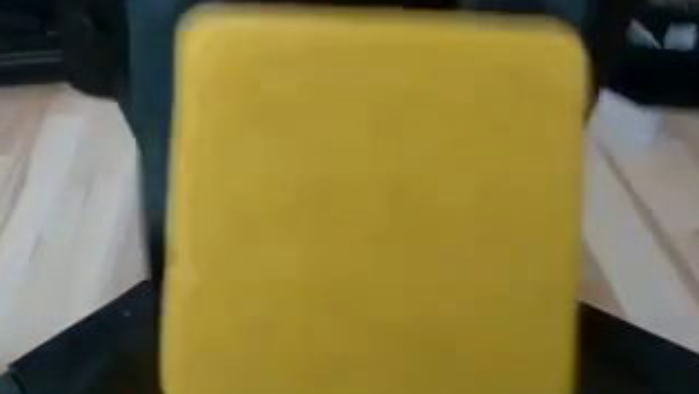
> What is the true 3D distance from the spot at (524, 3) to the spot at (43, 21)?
Close to 10.1 centimeters.
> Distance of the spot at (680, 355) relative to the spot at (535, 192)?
The distance is about 2.8 centimeters.
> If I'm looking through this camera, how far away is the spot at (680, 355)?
I'd say 8.3 centimeters.
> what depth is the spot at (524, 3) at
10.2 centimeters, roughly.
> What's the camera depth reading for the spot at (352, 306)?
It's roughly 6.8 centimeters from the lens.
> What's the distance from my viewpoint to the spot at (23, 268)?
It's about 38.6 centimeters away.
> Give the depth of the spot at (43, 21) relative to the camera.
Somewhere near 14.7 centimeters.
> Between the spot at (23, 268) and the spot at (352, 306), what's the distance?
Roughly 36.8 centimeters in a straight line.
